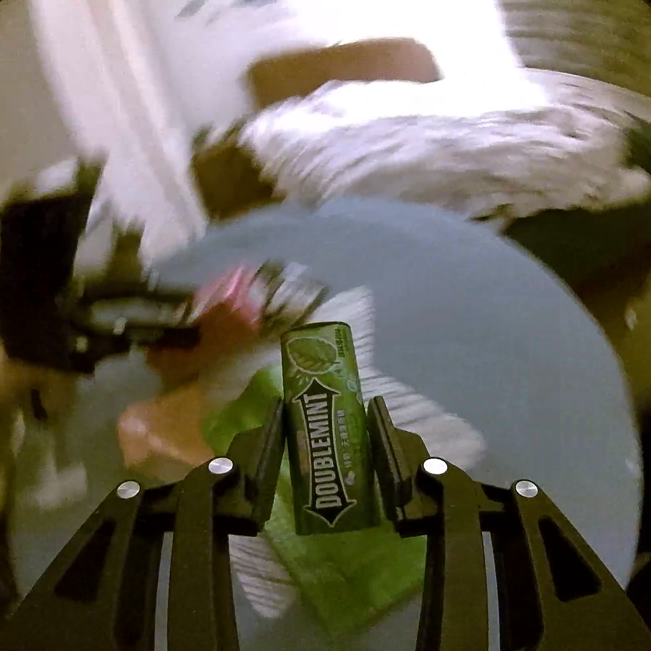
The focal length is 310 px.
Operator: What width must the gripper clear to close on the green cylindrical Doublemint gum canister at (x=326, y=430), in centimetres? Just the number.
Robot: 3
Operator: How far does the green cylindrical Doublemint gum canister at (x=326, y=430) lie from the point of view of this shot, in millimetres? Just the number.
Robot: 102
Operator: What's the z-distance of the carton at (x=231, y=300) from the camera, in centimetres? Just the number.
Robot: 18
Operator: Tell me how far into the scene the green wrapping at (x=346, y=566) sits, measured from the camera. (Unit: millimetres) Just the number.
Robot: 110
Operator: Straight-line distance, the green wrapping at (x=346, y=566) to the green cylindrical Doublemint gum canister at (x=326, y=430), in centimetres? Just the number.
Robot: 7
